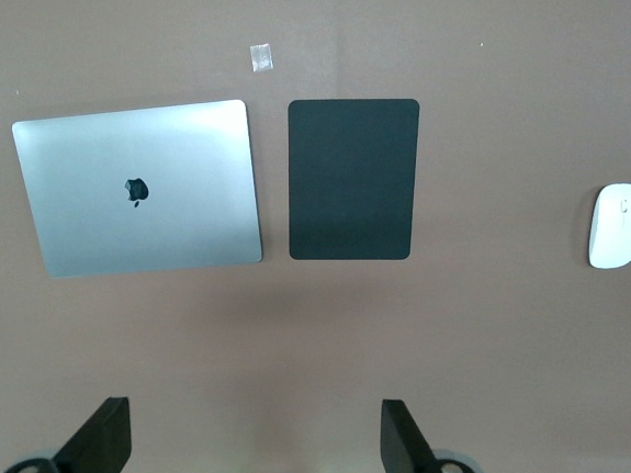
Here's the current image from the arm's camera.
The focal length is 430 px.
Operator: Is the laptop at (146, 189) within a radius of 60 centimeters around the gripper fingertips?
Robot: yep
